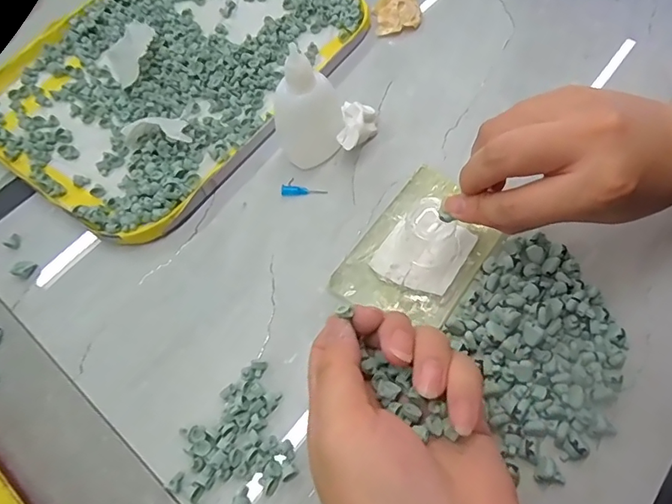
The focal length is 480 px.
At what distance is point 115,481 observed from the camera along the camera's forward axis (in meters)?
0.26

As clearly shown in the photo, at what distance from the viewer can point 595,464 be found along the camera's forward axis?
0.788 feet

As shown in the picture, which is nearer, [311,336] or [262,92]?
[311,336]

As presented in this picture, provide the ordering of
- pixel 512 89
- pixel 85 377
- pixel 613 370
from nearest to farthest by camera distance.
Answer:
pixel 613 370 → pixel 85 377 → pixel 512 89

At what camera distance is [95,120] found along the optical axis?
1.160ft

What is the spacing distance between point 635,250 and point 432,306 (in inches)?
5.19

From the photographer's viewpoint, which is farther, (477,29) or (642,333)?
(477,29)

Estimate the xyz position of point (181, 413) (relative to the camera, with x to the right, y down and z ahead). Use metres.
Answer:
(-0.081, 0.085, 0.269)

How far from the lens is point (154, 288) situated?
305 millimetres

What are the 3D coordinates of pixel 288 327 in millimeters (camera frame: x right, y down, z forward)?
(-27, 43, 285)

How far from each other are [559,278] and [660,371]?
71 millimetres

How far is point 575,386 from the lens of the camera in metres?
0.25

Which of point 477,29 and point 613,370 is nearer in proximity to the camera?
point 613,370

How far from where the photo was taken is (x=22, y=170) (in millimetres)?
339

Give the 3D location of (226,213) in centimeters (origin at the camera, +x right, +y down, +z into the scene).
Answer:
(-7.1, -2.6, 31.9)

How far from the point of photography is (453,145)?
1.050ft

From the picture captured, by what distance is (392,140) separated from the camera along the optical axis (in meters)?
0.33

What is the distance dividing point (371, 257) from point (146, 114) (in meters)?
0.19

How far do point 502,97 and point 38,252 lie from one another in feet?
1.09

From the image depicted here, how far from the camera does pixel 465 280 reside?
28.0 centimetres

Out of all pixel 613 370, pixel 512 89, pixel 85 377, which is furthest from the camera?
pixel 512 89

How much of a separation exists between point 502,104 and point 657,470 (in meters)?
0.24

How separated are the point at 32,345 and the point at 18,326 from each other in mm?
16
